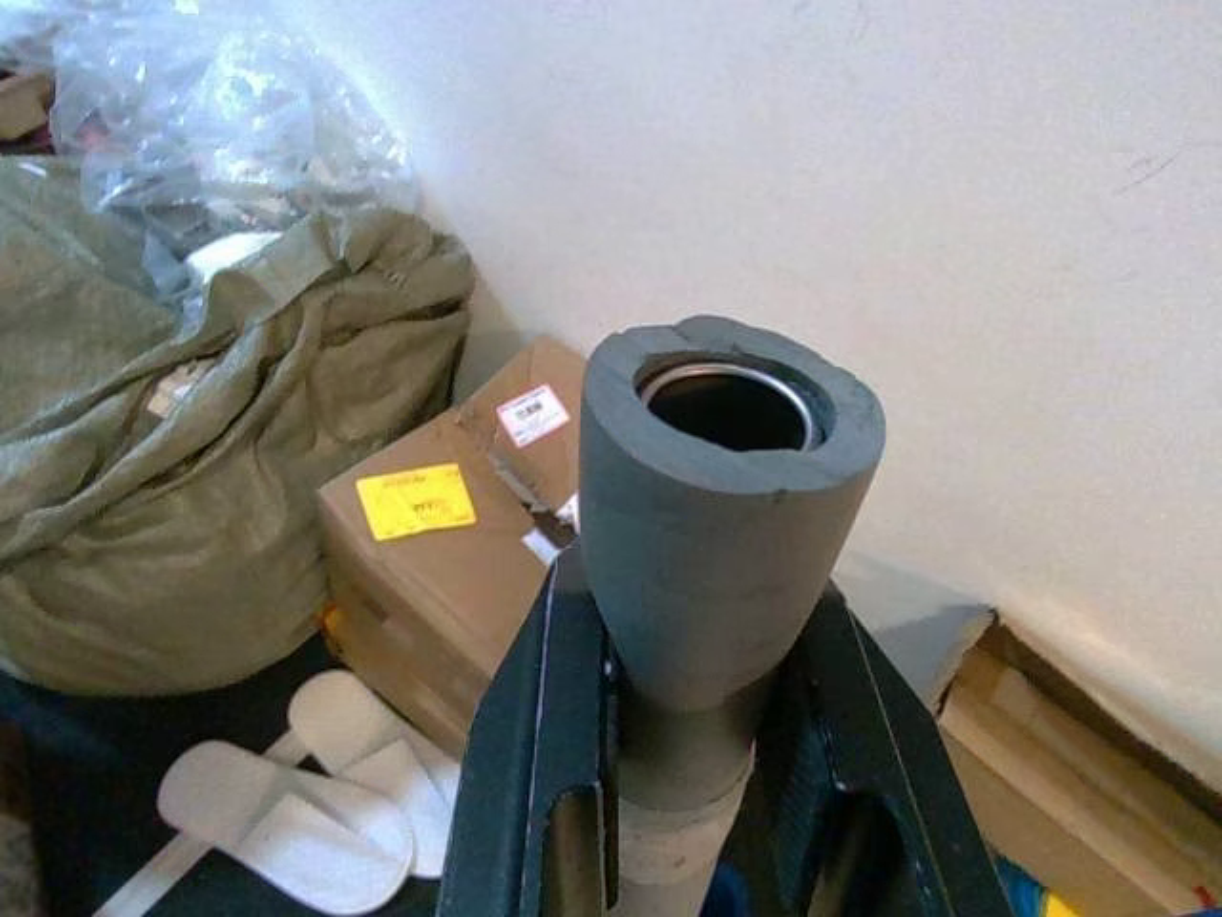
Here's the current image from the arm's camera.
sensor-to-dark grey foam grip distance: 6.1 centimeters
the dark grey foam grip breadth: 2.4 centimeters
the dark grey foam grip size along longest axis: 3.6 centimeters
